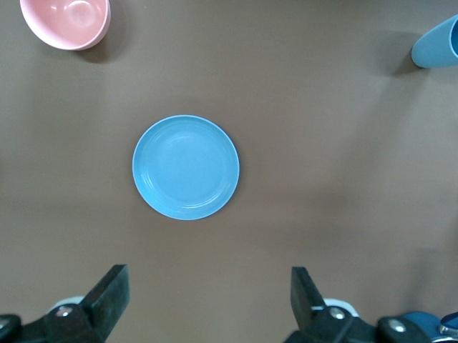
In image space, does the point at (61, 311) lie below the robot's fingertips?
yes
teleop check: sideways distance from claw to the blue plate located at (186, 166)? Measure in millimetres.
72 left
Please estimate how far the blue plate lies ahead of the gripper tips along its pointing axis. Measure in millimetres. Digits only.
380
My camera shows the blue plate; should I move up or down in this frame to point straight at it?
up
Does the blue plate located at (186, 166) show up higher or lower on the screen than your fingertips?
higher
